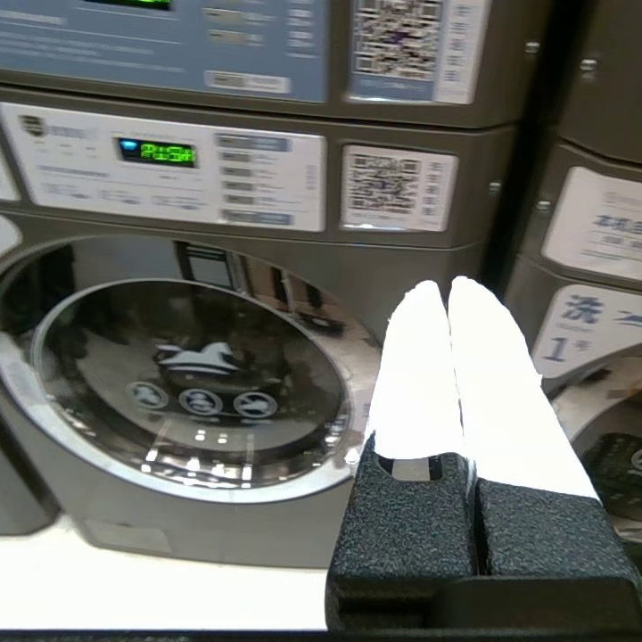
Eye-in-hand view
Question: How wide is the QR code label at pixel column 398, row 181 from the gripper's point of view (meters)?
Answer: 0.101

